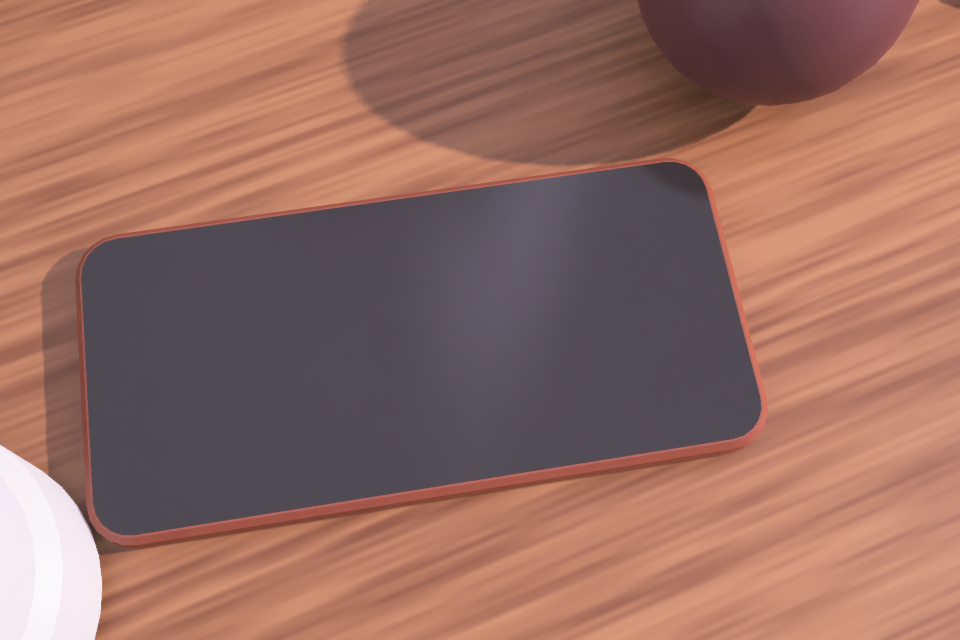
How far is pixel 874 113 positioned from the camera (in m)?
0.302

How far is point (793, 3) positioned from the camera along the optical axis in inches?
9.72

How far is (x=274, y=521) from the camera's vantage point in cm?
25.5

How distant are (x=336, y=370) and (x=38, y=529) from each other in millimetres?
74

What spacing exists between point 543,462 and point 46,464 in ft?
0.384

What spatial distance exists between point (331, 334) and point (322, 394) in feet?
0.049

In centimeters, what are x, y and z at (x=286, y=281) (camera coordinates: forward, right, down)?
(27.3, -4.7, -0.9)

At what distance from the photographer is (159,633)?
0.253 m

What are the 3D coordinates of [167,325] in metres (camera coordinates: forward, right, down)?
(0.269, -0.075, 0.001)

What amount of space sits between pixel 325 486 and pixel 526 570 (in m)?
0.050

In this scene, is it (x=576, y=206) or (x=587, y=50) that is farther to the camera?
(x=587, y=50)

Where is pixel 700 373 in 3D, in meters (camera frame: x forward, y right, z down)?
(0.268, 0.052, 0.013)

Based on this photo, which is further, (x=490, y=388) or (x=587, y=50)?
(x=587, y=50)

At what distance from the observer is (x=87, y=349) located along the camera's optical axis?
0.873 feet

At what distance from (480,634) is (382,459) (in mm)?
45

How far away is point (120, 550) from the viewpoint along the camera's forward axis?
259 mm

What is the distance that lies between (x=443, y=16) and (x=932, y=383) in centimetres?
16.0

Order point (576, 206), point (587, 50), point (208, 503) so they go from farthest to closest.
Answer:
point (587, 50), point (576, 206), point (208, 503)

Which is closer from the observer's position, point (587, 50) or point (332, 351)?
point (332, 351)

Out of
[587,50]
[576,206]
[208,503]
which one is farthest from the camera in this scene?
[587,50]

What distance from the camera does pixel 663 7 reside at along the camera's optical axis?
26.5 cm

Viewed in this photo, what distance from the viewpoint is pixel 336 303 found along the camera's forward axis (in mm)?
272

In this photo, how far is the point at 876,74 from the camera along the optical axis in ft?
1.006
